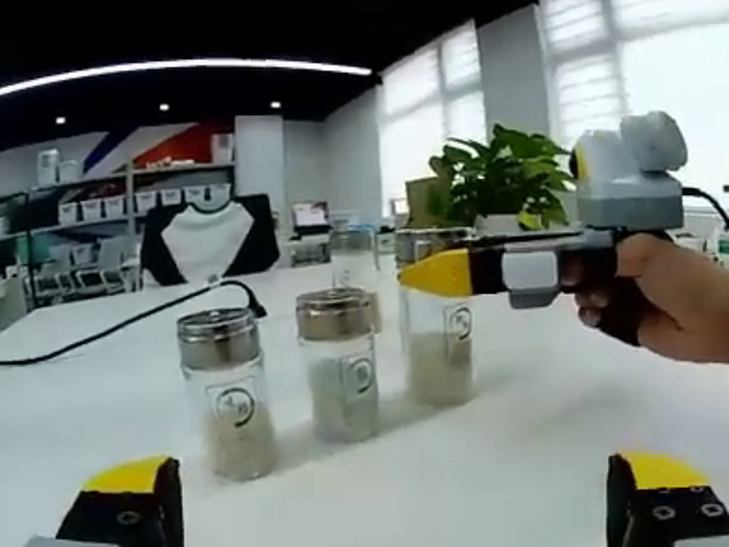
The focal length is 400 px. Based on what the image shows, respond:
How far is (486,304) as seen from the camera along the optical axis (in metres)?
0.55

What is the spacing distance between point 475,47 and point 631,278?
11.198ft

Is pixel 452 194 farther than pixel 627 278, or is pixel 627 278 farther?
pixel 452 194

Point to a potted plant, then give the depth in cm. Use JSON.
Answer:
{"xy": [506, 179], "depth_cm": 87.5}

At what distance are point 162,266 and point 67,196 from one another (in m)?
4.27

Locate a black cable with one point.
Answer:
(106,332)

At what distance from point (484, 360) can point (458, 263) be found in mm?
155

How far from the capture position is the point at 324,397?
0.729 feet

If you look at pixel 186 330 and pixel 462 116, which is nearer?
pixel 186 330

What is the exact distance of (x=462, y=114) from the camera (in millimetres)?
3175

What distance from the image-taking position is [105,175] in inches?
158.96

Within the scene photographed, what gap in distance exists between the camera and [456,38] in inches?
120.15

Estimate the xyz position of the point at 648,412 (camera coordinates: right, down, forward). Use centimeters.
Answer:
(18.6, 9.1, 19.7)

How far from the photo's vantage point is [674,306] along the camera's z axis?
0.17 m

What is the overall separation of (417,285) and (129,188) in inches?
198.33

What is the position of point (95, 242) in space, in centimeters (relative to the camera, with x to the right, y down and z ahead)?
(-334.2, -41.3, 401.5)

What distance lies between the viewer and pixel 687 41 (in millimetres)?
1357

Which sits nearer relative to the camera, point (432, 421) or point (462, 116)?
point (432, 421)

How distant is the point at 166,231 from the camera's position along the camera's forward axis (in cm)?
117.2
